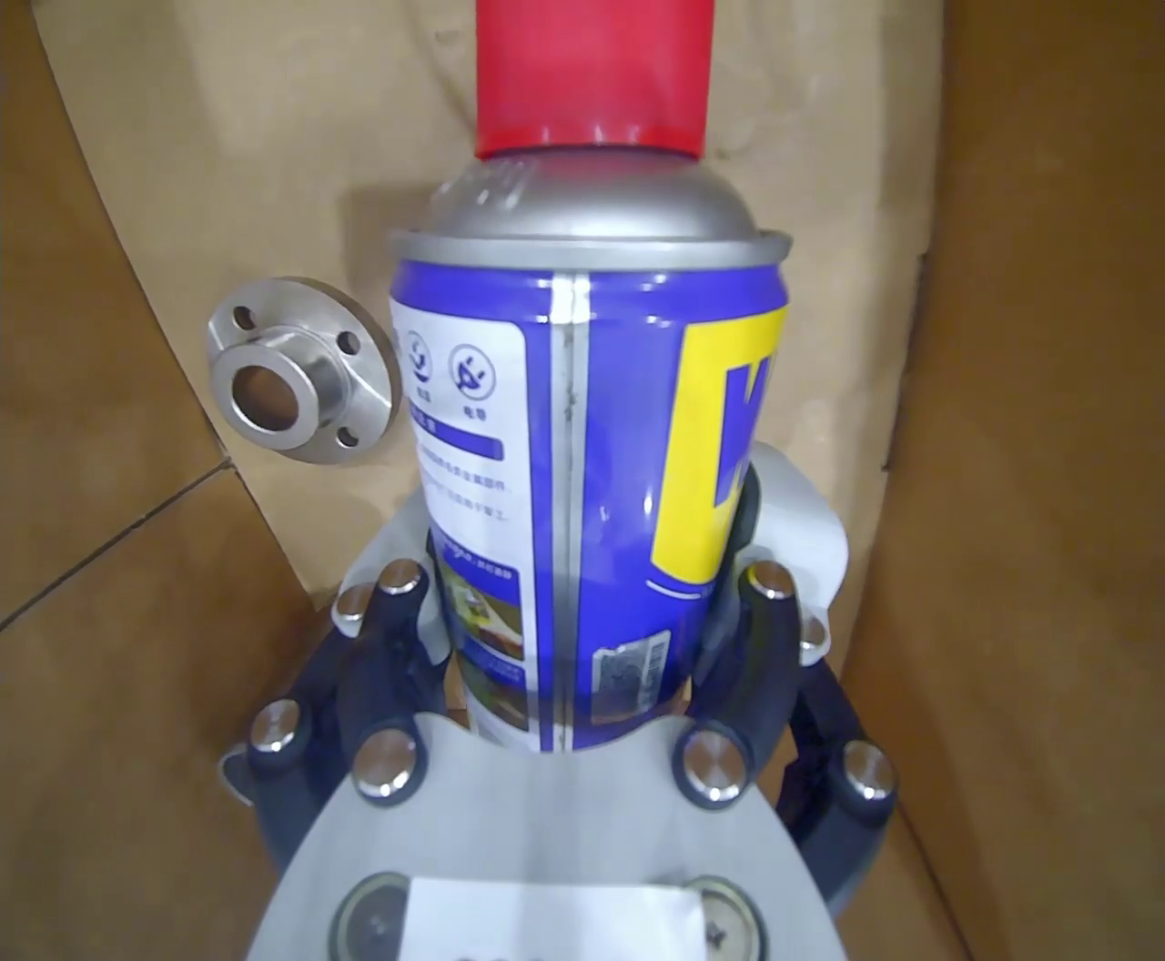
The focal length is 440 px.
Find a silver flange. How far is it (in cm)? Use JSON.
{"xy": [305, 379], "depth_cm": 11.0}
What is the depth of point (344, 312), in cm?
11.6
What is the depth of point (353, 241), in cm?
11.2
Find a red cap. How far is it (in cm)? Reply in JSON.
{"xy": [564, 71], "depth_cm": 5.3}
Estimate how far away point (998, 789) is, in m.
0.097
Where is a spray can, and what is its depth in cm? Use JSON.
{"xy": [588, 295], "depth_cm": 5.0}
